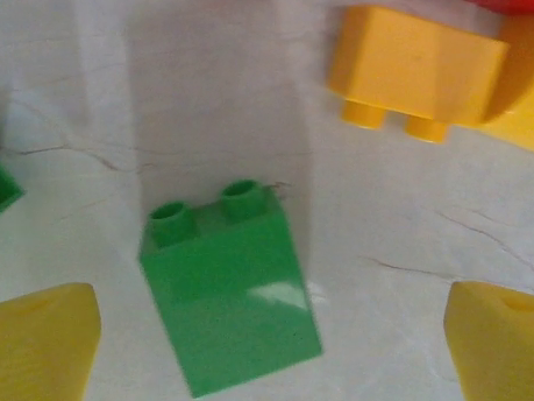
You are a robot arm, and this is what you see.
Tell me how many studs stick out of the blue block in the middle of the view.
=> The block in the middle is green, not blue, and it has two studs showing.
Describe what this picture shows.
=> Toy building blocks, including green and yellow ones, lie on a pale veined surface, with two yellow gripper fingers at the lower corners.
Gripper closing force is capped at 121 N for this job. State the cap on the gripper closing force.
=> 121 N
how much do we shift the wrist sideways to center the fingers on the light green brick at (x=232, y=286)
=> 0.8 cm left.
